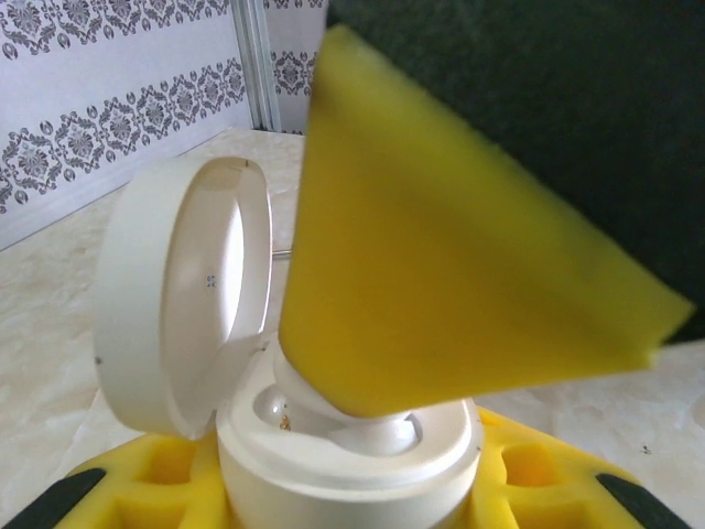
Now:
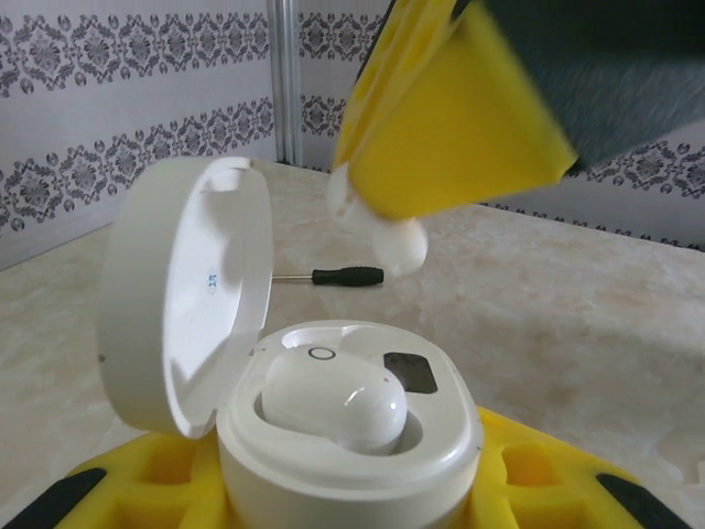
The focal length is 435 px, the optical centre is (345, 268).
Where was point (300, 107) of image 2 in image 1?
[271, 66]
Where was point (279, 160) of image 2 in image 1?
[255, 127]
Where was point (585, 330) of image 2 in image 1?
hidden
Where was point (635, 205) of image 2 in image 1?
hidden
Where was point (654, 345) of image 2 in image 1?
hidden
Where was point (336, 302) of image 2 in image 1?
hidden
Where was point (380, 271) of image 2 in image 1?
hidden
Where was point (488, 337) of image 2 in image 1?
hidden
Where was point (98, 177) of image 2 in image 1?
[51, 163]
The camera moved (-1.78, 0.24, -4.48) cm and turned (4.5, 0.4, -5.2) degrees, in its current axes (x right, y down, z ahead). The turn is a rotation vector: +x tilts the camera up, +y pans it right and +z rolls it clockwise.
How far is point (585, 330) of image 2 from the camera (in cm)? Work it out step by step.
Same point in image 1: hidden, so can't triangulate
Depth ≈ 40.0 cm
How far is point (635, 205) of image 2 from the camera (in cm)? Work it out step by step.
Same point in image 1: hidden, so can't triangulate
Depth ≈ 62.2 cm
